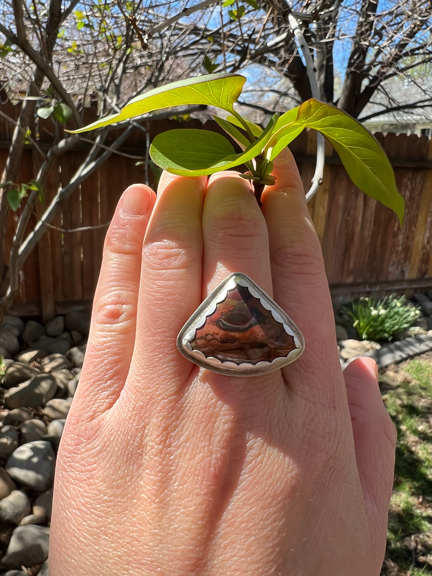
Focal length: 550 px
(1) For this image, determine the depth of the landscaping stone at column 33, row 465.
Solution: 119cm
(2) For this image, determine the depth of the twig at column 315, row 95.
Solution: 66cm
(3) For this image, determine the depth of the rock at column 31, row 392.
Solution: 144cm
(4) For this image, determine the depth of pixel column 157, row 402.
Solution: 49cm
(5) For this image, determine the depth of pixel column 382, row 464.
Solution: 58cm
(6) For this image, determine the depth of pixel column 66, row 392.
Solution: 154cm
